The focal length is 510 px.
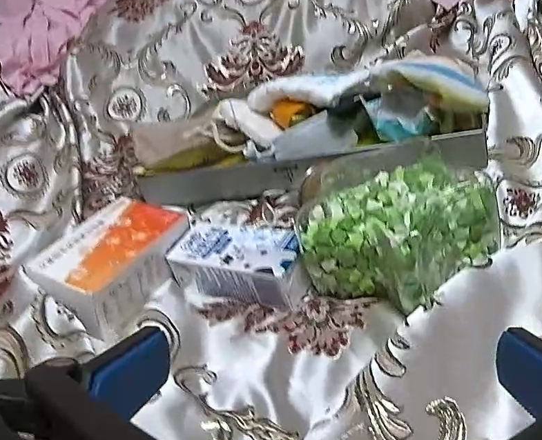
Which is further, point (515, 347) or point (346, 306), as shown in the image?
point (346, 306)

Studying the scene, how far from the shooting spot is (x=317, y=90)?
49.2 centimetres

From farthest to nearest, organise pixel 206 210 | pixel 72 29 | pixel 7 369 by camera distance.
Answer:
pixel 72 29, pixel 206 210, pixel 7 369

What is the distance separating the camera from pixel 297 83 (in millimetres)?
504

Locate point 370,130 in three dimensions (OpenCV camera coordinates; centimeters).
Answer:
(10.0, -9.1, 50.7)

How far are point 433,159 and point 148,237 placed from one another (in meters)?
0.229

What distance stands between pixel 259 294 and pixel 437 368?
0.151m

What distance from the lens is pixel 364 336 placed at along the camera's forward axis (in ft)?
1.031

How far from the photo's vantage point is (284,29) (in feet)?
2.434

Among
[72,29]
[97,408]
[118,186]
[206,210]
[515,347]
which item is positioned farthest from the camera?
[72,29]

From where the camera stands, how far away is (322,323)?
1.088 feet

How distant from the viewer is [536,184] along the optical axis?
36.4cm

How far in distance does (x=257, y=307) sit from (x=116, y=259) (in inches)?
4.31

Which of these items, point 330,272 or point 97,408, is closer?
point 97,408

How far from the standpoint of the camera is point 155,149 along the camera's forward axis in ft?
1.725

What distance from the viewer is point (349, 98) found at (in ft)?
1.614

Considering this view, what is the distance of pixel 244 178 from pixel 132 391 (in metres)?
0.375

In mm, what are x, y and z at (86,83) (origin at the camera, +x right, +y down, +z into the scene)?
(-290, -208, 741)

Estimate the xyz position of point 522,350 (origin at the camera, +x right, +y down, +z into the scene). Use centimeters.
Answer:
(5.8, 3.1, 10.7)

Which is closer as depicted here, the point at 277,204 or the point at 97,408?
the point at 97,408

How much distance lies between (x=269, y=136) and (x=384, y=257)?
0.775 feet

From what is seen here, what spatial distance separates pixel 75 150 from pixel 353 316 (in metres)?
0.423

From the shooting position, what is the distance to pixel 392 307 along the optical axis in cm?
33.4
